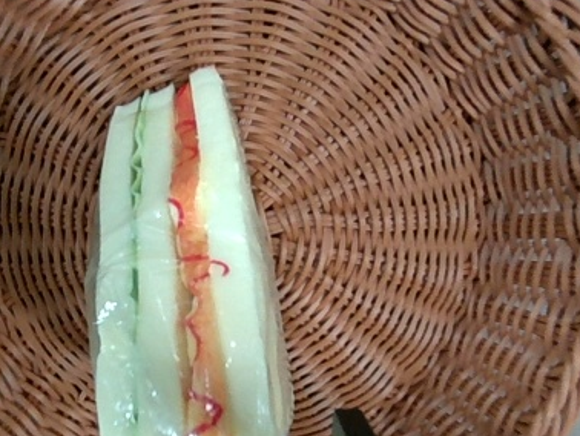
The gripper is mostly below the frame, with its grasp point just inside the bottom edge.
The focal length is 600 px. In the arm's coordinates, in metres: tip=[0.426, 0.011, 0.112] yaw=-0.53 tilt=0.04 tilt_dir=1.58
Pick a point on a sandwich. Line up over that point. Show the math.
Sandwich: at (187, 330)
Where the gripper would land: (191, 421)
Error right in the picture ≈ -0.001 m
Error up in the picture ≈ 0.023 m
Picture right, in the arm's axes = (cos(yaw), sin(yaw)) = (cos(-0.53), sin(-0.53)) = (0.863, -0.506)
Picture up, in the arm's axes = (-sin(yaw), cos(yaw)) = (0.506, 0.863)
Move = error right * picture right + error up * picture up = -0.001 * (0.863, -0.506) + 0.023 * (0.506, 0.863) = (0.011, 0.020) m
Goal = tip + move = (0.426, 0.011) + (0.011, 0.020) = (0.437, 0.031) m
Distance to move = sqrt(0.011^2 + 0.020^2) = 0.023 m
Lined up to begin with (within 0.02 m)? 0.023 >= 0.02, so no
